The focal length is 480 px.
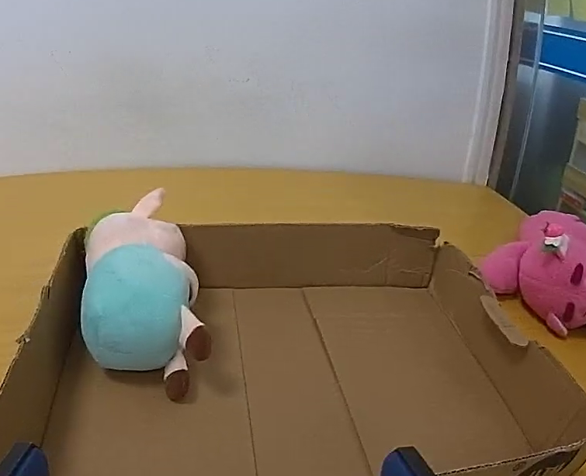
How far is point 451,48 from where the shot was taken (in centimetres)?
99.4

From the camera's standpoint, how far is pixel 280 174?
0.982m

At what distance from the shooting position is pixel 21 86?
2.659ft

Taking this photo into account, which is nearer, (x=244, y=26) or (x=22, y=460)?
(x=22, y=460)

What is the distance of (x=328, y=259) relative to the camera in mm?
565

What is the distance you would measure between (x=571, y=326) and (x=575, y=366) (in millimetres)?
63

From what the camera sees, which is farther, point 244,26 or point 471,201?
point 471,201

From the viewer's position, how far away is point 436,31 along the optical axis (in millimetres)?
970

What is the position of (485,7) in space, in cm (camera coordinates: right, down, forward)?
(46.2, -54.6, 96.5)

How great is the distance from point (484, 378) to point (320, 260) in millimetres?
230

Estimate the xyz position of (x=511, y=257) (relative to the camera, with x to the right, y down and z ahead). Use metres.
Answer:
(0.311, 0.017, 0.631)

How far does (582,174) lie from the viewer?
914 mm

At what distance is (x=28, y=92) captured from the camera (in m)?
0.820

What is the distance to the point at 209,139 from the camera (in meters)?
0.962

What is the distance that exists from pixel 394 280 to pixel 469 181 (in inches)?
26.43

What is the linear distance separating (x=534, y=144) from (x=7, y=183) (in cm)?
118.2

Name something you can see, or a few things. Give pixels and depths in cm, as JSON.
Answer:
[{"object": "pink plush", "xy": [552, 275], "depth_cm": 54.6}]

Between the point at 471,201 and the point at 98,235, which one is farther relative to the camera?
the point at 471,201
